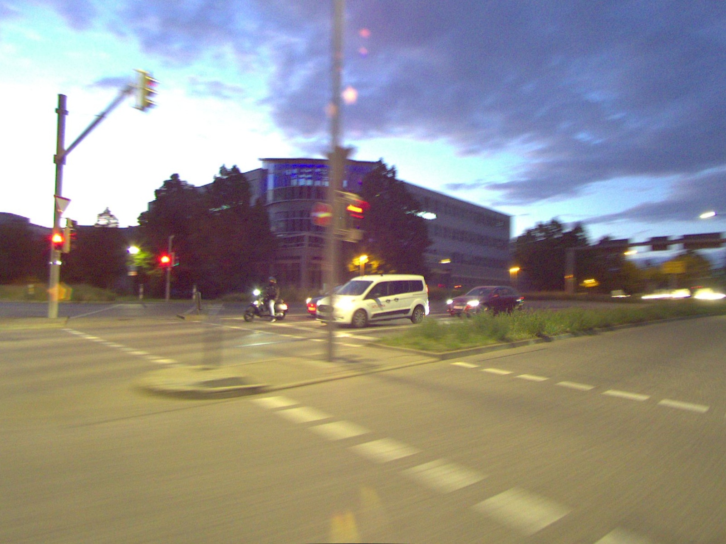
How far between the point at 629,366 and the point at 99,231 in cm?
5870

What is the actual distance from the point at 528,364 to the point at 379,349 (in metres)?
3.10

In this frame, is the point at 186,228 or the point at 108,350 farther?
the point at 186,228

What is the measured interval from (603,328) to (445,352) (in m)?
9.04

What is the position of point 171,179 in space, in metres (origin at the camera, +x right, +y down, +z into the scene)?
(-18.47, -8.58, 43.04)

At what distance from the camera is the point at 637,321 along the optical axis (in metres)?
18.1

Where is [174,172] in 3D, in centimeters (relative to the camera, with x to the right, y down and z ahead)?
(-1823, -930, 4320)

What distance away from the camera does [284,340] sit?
11610mm

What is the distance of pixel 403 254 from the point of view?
4232cm

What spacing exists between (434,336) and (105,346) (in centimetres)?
768

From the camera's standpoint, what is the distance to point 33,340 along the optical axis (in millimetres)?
10943

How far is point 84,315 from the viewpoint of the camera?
61.6 feet

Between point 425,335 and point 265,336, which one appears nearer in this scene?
point 425,335

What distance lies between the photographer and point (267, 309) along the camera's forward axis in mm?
17429

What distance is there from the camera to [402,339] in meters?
10.3

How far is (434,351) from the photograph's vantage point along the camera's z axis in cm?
915

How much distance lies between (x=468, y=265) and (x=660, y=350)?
54045 millimetres

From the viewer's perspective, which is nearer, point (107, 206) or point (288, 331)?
point (288, 331)

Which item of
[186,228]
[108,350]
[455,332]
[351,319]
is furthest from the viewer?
[186,228]

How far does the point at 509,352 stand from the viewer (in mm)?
10245

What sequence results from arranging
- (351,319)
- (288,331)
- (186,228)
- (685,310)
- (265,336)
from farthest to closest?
1. (186,228)
2. (685,310)
3. (351,319)
4. (288,331)
5. (265,336)

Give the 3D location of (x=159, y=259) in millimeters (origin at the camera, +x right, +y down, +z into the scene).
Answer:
(-18740, -1108, 41021)

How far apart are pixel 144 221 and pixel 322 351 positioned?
37.3 metres
